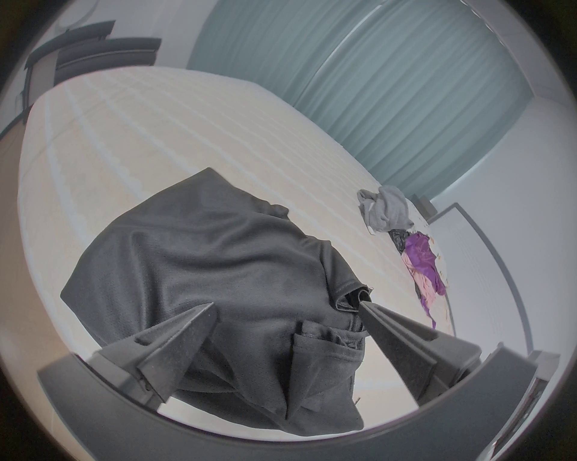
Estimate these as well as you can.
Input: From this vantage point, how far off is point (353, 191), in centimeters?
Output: 53 cm
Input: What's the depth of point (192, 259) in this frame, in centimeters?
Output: 12 cm
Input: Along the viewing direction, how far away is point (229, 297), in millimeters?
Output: 119 mm
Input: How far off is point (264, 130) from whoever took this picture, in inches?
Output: 16 in
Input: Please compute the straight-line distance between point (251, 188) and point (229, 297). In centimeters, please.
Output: 17 cm
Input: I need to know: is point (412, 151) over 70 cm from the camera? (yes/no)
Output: yes
